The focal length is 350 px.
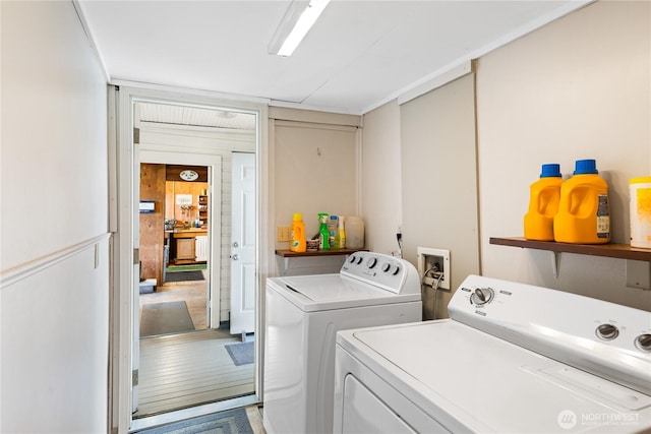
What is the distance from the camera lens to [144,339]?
385cm

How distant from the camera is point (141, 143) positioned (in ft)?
12.1

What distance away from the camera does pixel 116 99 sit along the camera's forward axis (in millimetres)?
2223

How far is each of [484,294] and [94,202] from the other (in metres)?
1.87

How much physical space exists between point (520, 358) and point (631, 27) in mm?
1176

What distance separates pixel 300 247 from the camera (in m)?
2.59

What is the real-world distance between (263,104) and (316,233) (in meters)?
1.05

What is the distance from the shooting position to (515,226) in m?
1.62

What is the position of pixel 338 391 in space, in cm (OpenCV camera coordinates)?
(5, 66, 134)

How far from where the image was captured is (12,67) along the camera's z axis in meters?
0.82

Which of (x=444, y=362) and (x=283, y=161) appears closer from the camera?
(x=444, y=362)

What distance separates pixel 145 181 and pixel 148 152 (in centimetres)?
356

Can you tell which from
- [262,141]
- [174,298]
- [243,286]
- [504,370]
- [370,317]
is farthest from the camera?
[174,298]

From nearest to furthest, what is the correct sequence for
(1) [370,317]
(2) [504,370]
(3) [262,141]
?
1. (2) [504,370]
2. (1) [370,317]
3. (3) [262,141]

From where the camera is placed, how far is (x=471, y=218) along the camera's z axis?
6.04 ft

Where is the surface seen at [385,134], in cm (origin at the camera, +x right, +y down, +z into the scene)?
(44, -61, 261)

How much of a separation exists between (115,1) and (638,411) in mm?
2103

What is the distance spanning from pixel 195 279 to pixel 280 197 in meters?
5.64

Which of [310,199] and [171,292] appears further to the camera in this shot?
[171,292]

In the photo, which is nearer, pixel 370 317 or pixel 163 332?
pixel 370 317

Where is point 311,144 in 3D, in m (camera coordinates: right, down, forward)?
(-0.11, -0.57, 2.79)

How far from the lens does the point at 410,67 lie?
2008 millimetres

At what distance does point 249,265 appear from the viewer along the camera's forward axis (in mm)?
4016
